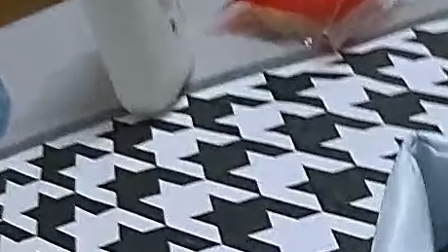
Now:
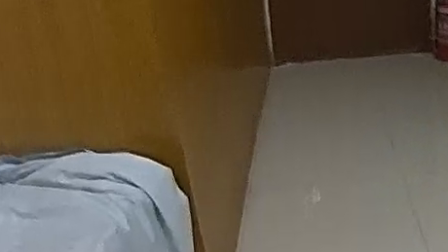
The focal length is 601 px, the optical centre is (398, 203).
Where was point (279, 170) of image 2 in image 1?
hidden
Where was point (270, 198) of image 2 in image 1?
hidden
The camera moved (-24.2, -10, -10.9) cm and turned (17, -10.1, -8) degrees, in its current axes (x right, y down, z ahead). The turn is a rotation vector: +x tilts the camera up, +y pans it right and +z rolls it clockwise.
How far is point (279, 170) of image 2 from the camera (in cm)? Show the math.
In image 1: hidden, so can't triangulate
Depth by eye: about 242.8 cm
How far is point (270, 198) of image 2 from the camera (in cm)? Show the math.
In image 1: hidden, so can't triangulate
Depth by eye: about 220.9 cm
